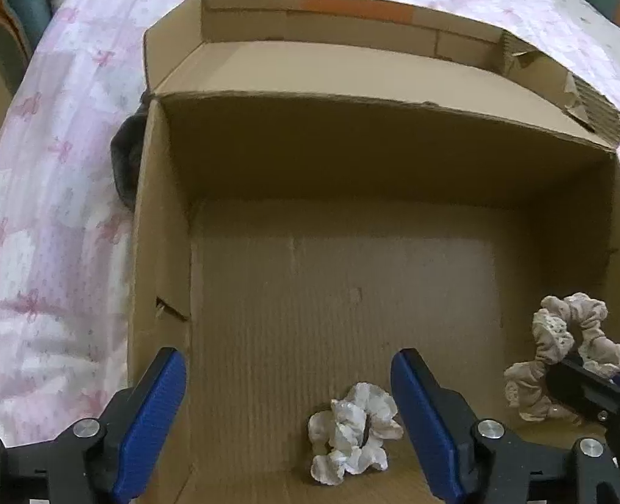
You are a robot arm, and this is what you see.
<question>How much distance separates the camera from the spot at <498, 386>? A rough figure will do. Spell it out.</question>
<answer>Twenty-two centimetres</answer>
<question>is there a cardboard box here</question>
<answer>Yes</answer>
<question>Depth of the pink quilted bed at <49, 205> from the viewer? A rough figure will do. Spell it out.</question>
<answer>Twenty-three centimetres</answer>
<question>Point to a white scrunchie.</question>
<answer><354, 434></answer>
